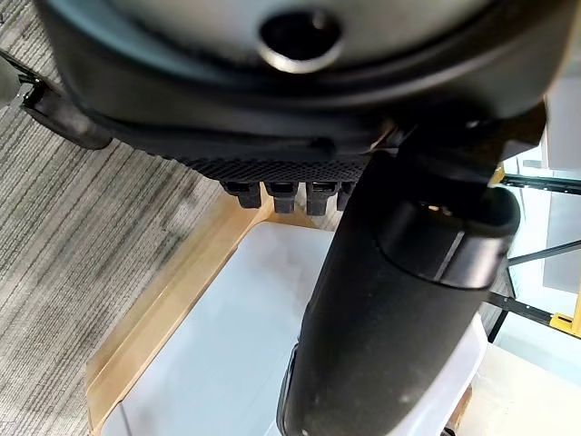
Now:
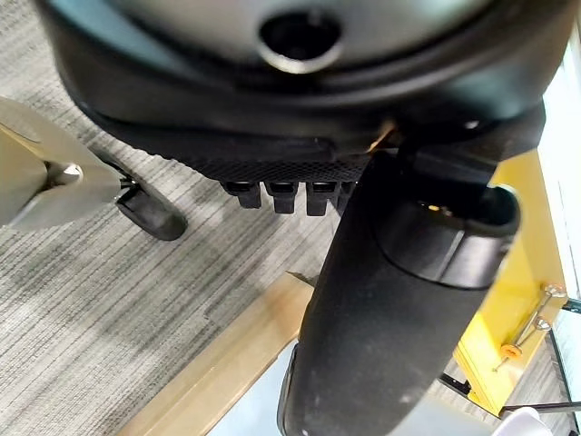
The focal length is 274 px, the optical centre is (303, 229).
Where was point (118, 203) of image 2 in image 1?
[26, 106]
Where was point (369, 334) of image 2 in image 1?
on the gripper
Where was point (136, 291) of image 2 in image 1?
[80, 207]
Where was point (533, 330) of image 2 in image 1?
hidden
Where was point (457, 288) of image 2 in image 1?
on the gripper
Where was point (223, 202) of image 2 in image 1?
hidden
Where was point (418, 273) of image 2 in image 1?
on the gripper
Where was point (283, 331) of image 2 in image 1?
[241, 225]
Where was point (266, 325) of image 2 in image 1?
[224, 224]
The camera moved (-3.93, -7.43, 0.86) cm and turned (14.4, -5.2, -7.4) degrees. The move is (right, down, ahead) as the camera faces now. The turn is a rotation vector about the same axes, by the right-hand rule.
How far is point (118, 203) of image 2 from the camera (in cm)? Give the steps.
Match in image 1: (26, 106)
Lens distortion: small
Without the rotation = (26, 106) rotated by (-14.4, 5.2, 7.4) degrees = (103, 161)
Shift in y = 161 - 203 = -42 px
Pixels from centre = 161 - 229 = -68 px
Depth = (focal length * move down - pixels from centre * move ahead) / shift = (274 * (-7.43) - (-68) * 0.86) / (-42) = (-2035.82 - (-58.48)) / (-42) = -1977.34 / (-42) = 47.1 cm
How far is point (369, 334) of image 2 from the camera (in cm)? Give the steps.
Match in image 1: it moves with the camera, so can't triangulate
Depth: about 7.2 cm
